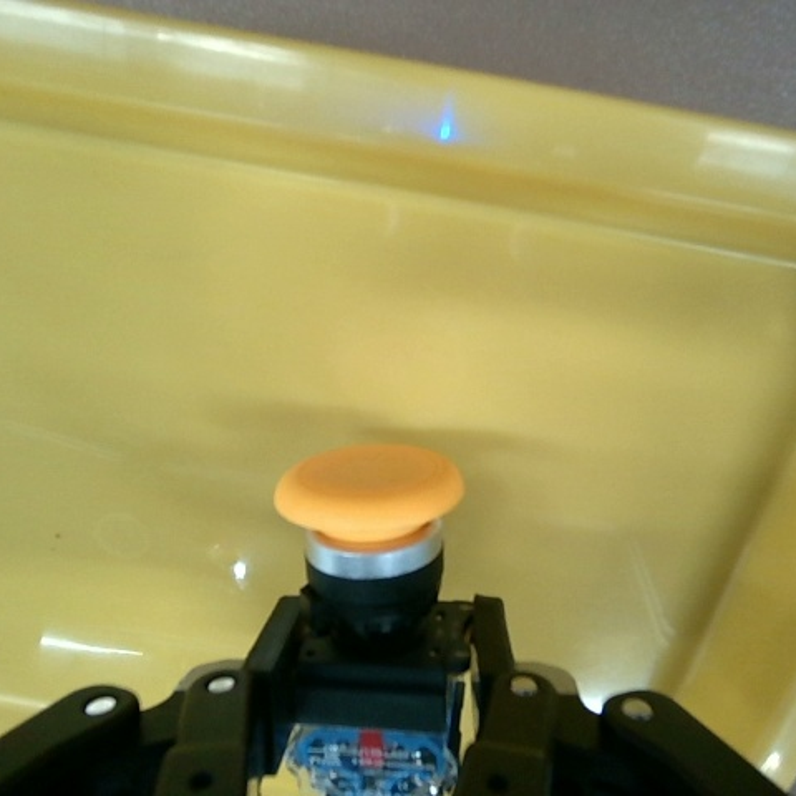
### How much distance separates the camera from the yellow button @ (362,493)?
12.6 centimeters.

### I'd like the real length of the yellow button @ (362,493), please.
3.7 centimeters.

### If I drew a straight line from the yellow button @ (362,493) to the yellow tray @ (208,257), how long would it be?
6.9 centimeters.

